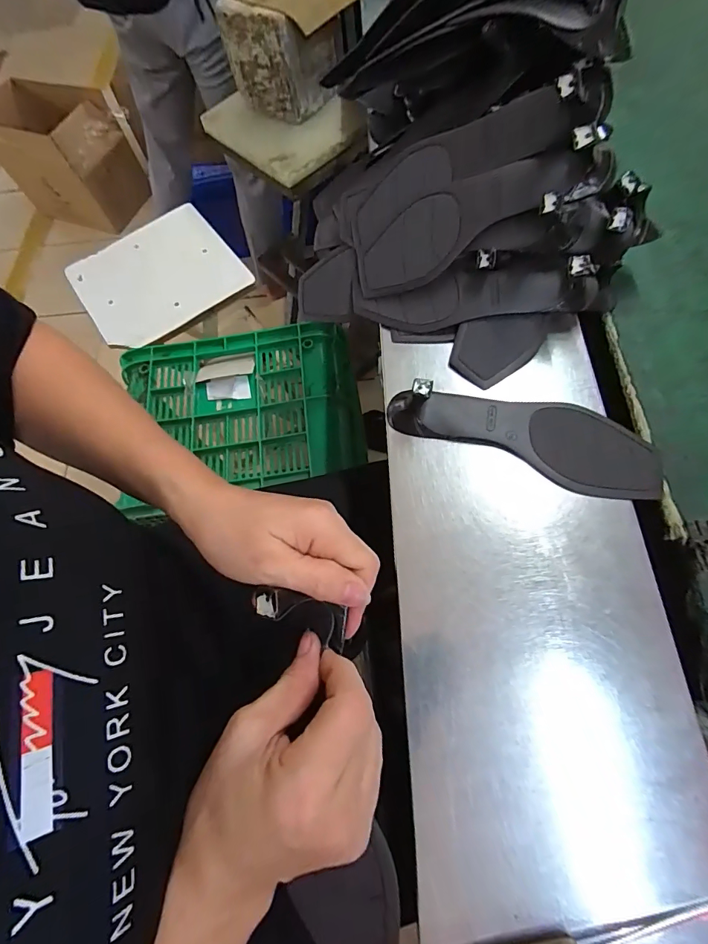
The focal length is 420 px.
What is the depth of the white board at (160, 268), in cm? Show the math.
Opposite edges: (89, 318), (226, 244)
True size ≈ 31.1 cm
Apparent size = sqrt((226 - 89)^2 + (318 - 244)^2) = 156 px
Distance = focal length * true size / apparent size = 420 * 31.1 / 156 = 83.7 cm
